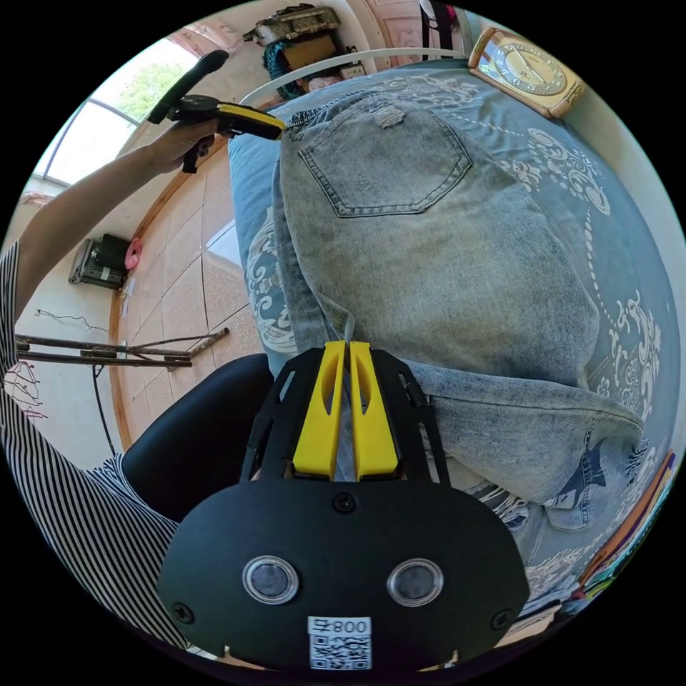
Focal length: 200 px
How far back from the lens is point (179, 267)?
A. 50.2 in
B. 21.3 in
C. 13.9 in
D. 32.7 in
A
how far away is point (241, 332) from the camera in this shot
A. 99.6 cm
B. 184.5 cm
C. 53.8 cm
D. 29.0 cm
A
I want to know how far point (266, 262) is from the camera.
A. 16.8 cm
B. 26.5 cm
B
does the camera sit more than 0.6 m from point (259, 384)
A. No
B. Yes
A
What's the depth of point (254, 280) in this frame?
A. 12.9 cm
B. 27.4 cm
B
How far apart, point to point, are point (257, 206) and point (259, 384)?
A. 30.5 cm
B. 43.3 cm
A
